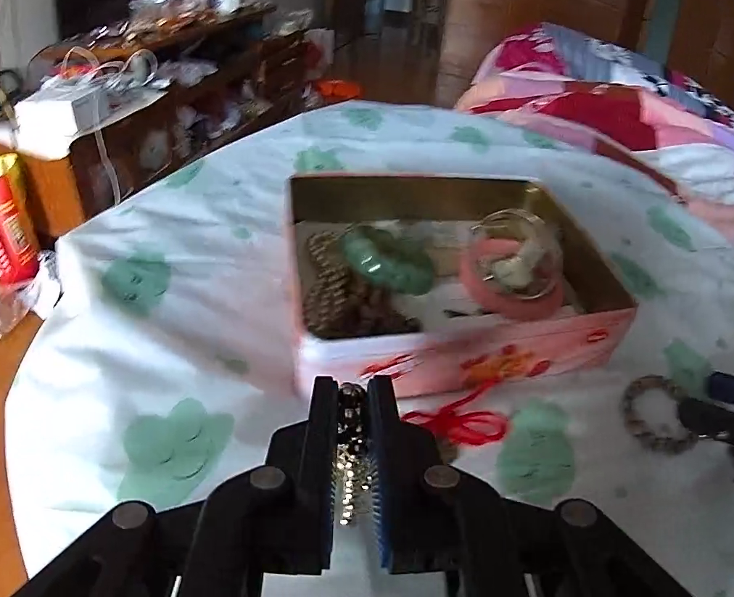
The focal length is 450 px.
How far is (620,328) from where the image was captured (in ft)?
0.775

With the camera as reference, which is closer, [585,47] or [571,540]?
[571,540]

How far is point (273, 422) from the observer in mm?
200

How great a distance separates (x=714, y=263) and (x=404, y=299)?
33.5 cm

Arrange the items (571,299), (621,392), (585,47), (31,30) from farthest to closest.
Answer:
(585,47) > (31,30) > (571,299) > (621,392)

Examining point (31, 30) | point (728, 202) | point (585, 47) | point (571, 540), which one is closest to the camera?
point (571, 540)

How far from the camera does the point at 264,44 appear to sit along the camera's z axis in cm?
154.6

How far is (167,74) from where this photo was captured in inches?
44.97

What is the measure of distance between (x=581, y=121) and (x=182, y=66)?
1.176 meters

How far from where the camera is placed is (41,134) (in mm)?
826

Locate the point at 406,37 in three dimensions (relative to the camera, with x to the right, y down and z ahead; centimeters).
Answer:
(42.9, -264.8, 398.2)

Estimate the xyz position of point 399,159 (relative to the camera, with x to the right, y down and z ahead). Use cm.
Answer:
(3.2, -13.4, 41.7)

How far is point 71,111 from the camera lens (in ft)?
2.553

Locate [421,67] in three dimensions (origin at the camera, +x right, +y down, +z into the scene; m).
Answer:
(0.444, -1.793, 3.130)

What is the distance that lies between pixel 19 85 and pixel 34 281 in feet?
2.088

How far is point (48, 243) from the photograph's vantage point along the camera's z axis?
1.073m

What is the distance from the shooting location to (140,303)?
0.773ft

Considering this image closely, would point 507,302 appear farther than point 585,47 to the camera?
No

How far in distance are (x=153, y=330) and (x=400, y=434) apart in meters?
0.180

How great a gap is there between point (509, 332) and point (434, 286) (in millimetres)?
91

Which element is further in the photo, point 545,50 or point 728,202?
point 545,50

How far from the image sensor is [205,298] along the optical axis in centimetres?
25.4

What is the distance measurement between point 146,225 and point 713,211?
75.8 centimetres
